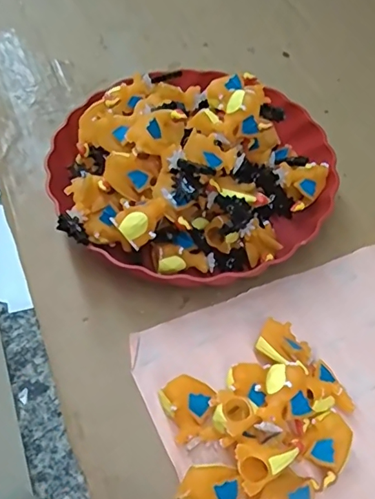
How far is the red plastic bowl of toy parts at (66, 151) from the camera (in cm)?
41.9
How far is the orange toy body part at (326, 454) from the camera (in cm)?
33.0
